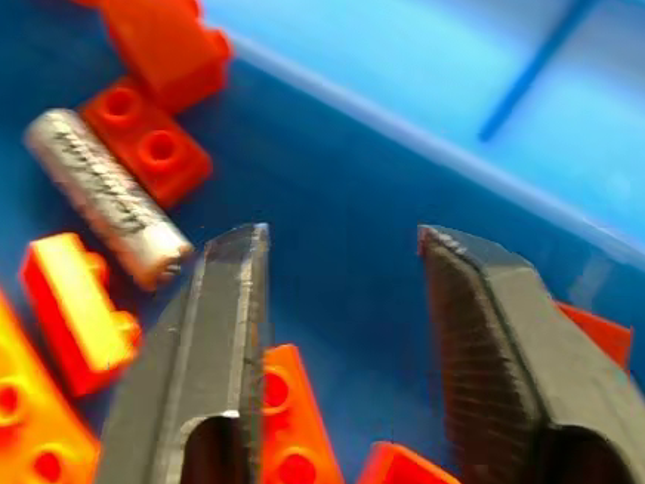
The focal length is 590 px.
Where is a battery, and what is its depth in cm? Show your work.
Pixel: (148, 244)
Opposite edges: (83, 216), (130, 175)
Span in the image = sqrt((130 - 83)^2 + (216 - 175)^2) = 62 px
Real span ≈ 1.5 cm
Distance = focal length * real span / span in the image = 590 * 1.5 / 62 = 14.3 cm
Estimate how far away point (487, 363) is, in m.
0.068
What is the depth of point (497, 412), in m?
0.064
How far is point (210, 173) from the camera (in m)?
0.149
